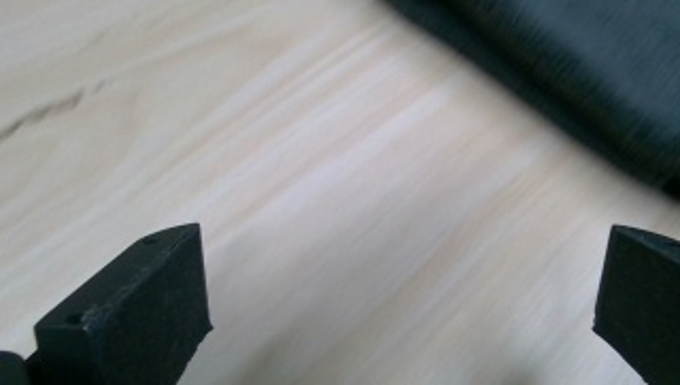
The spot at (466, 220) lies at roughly 13.8 centimeters from the camera.
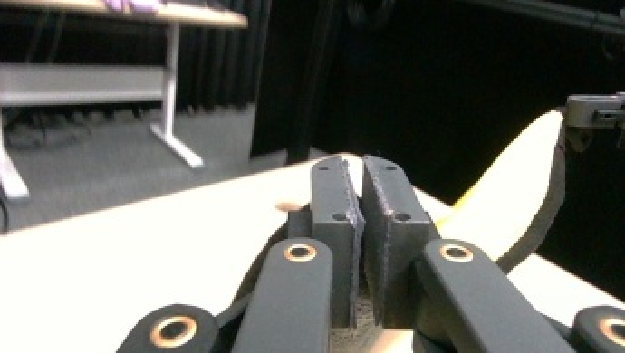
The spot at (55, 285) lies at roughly 35.5 centimeters from the camera.
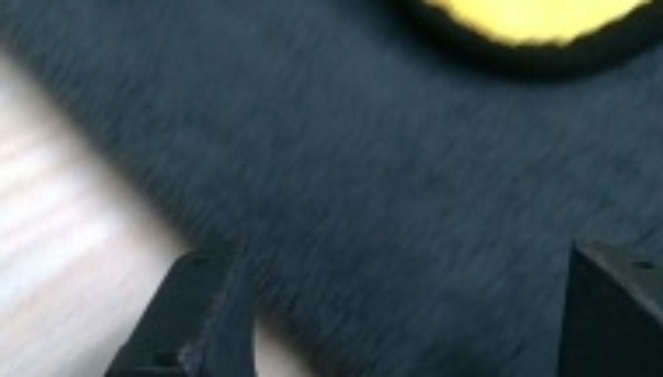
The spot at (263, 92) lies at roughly 14.2 centimeters from the camera.
